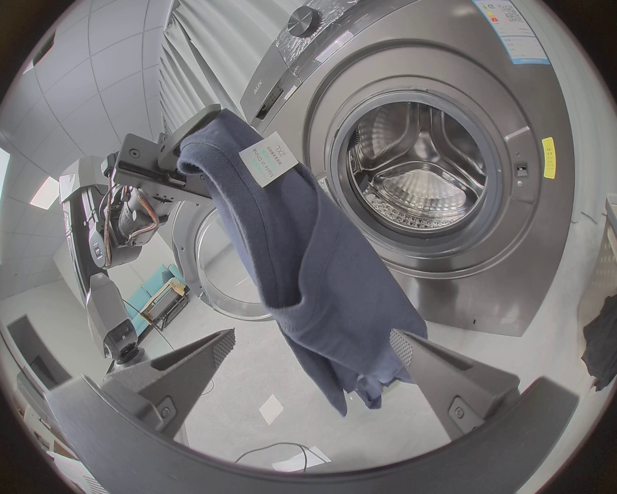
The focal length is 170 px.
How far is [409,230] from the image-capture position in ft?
1.293

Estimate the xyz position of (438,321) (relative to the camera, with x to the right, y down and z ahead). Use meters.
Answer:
(0.412, 0.241, 0.424)

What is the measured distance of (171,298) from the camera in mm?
2187

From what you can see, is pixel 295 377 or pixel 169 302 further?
pixel 169 302

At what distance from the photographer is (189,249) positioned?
386 mm

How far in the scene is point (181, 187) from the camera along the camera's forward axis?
5.91 inches

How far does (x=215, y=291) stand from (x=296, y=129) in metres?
0.477

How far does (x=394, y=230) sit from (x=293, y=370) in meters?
0.640

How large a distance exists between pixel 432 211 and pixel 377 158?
10.74 inches

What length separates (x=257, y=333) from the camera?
878 mm

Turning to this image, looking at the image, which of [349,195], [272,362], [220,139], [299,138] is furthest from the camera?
[272,362]

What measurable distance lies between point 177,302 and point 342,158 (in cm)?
311.6

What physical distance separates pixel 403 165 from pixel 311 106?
1.286ft

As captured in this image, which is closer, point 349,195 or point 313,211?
point 313,211

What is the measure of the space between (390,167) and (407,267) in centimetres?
37.1

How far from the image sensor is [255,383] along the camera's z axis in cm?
60.0

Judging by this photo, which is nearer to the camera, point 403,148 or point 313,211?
point 313,211

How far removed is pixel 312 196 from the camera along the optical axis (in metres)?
0.126

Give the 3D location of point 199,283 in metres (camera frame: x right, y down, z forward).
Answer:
(-0.320, 0.108, 0.425)

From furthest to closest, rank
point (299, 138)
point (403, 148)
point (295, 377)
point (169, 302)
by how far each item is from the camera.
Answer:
1. point (169, 302)
2. point (295, 377)
3. point (403, 148)
4. point (299, 138)

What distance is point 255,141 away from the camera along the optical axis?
111 millimetres

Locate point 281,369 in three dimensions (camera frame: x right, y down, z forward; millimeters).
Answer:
(-119, 525, 609)

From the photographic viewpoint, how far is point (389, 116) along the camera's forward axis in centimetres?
41.1
